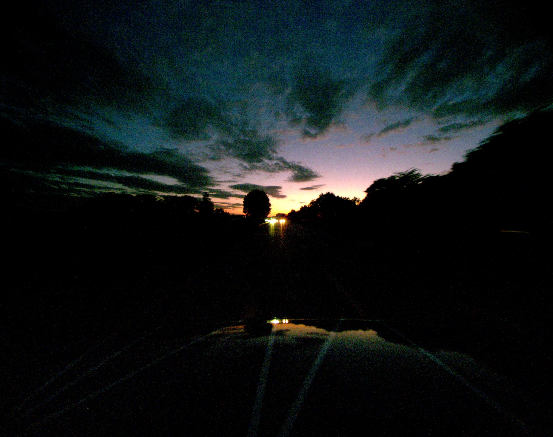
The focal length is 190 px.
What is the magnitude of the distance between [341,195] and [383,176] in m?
27.7

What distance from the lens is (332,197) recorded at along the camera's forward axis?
73.3 meters

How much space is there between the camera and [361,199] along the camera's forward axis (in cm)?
7987

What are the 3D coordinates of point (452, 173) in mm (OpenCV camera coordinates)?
(34641, -9425, 38496)

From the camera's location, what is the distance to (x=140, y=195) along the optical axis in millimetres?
64551

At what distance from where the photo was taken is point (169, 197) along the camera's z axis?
68216 millimetres

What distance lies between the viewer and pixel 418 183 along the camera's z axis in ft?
104

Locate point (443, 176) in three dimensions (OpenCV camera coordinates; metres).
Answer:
(34.52, -9.16, 40.32)

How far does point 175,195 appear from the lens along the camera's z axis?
68.0 m

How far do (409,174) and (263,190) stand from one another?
48.6m

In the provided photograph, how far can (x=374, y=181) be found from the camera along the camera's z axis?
4100cm

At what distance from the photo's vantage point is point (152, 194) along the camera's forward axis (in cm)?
6807

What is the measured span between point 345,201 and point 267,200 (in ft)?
89.7

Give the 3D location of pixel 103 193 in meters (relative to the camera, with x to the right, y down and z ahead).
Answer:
(-54.84, -8.58, 61.16)

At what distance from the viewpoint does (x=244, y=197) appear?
222 feet
